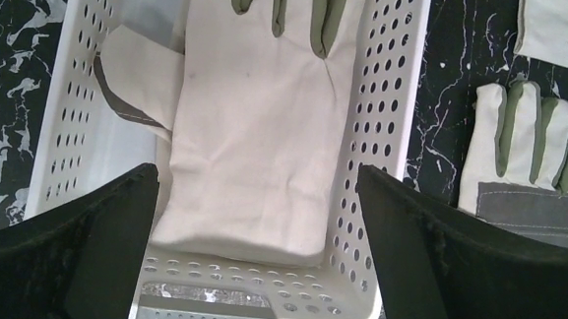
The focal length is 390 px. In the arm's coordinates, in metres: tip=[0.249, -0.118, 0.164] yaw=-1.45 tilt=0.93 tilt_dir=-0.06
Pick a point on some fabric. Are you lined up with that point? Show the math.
Fabric: pixel (549, 15)
Spot straight below the gripper: (216, 157)
Error right in the picture ≈ 0.311 m
Error up in the picture ≈ 0.129 m
Picture right, in the arm's axes = (cos(yaw), sin(yaw)) = (cos(-1.45), sin(-1.45)) = (0.121, -0.993)
Picture up, in the arm's axes = (-sin(yaw), cos(yaw)) = (0.993, 0.121)
Move = error right × picture right + error up × picture up = 0.311 × (0.121, -0.993) + 0.129 × (0.993, 0.121) = (0.166, -0.293) m
New position = tip + move = (0.249, -0.118) + (0.166, -0.293) = (0.415, -0.411) m
Length of the move = √(0.166² + (-0.293)²) = 0.337 m
Lined up (within 0.02 m)? 0.337 ≥ 0.02, so no
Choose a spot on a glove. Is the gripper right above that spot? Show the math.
Glove: pixel (521, 175)
Spot straight below the gripper: (216, 157)
Error right in the picture ≈ 0.274 m
Error up in the picture ≈ -0.019 m
Picture right, in the arm's axes = (cos(yaw), sin(yaw)) = (cos(-1.45), sin(-1.45)) = (0.121, -0.993)
Picture up, in the arm's axes = (-sin(yaw), cos(yaw)) = (0.993, 0.121)
Move = error right × picture right + error up × picture up = 0.274 × (0.121, -0.993) + (-0.019) × (0.993, 0.121) = (0.014, -0.274) m
New position = tip + move = (0.249, -0.118) + (0.014, -0.274) = (0.263, -0.392) m
Length of the move = √(0.014² + (-0.274)²) = 0.274 m
Lined up (within 0.02 m)? 0.274 ≥ 0.02, so no
